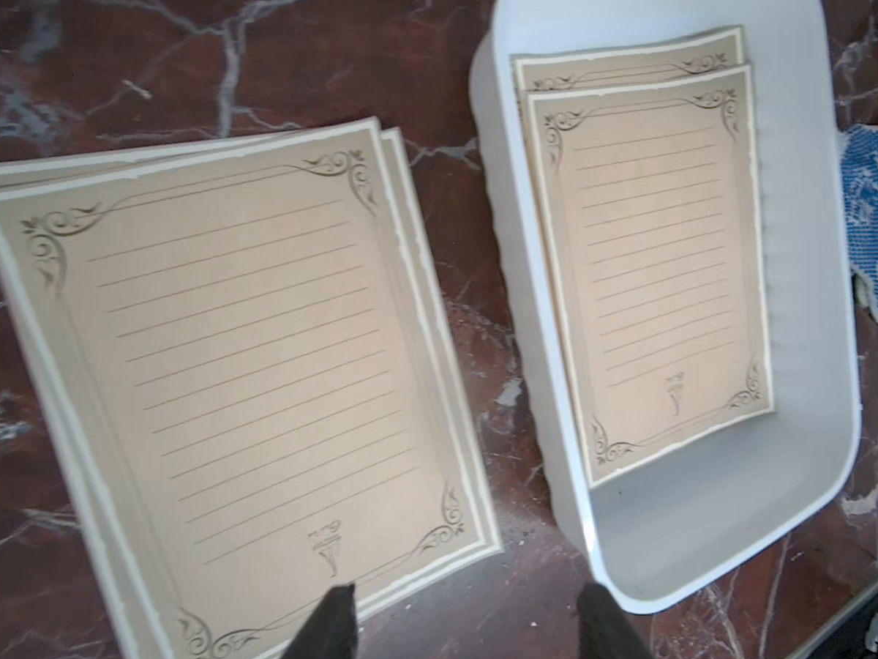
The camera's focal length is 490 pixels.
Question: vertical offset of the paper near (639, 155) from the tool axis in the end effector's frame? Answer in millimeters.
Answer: The paper near (639, 155) is 34 mm up.

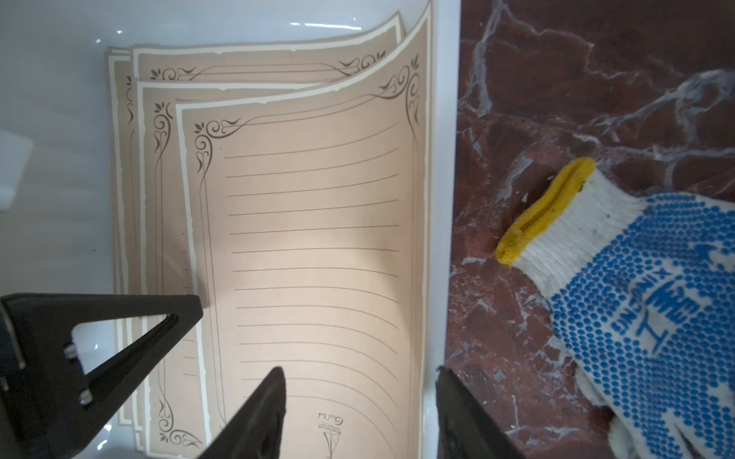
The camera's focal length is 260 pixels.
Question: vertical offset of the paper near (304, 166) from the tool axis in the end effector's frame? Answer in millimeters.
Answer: The paper near (304, 166) is 48 mm up.

